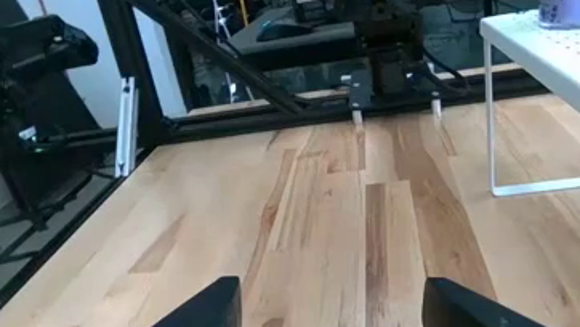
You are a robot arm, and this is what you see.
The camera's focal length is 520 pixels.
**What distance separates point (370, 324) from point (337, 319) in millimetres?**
Roughly 24 millimeters.

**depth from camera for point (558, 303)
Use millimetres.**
About 328 millimeters from the camera.

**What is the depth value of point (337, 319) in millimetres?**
I'd estimate 353 millimeters.

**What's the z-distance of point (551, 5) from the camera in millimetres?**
That's 341 millimeters.

